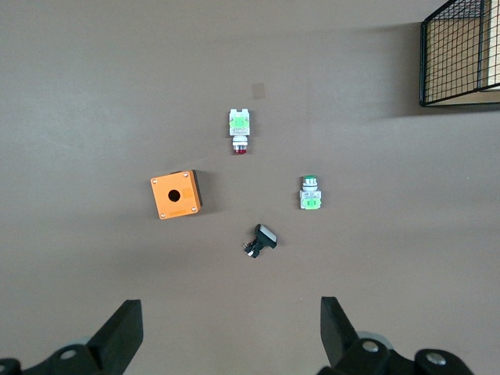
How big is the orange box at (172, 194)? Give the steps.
Real span ≈ 8.0 cm
Opposite edges: (155, 199), (198, 189)
Span in the image = √((198 − 155)² + (199 − 189)²) = 44 px
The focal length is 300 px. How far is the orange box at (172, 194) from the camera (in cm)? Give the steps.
Distance from the camera = focal length × real span ÷ span in the image = 300 × 8.0 ÷ 44 = 54.5 cm
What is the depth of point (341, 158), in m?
0.60
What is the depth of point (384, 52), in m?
0.57
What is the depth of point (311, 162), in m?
0.60
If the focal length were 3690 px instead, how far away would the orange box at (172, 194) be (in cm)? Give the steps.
Distance from the camera = focal length × real span ÷ span in the image = 3690 × 8.0 ÷ 44 = 670.9 cm
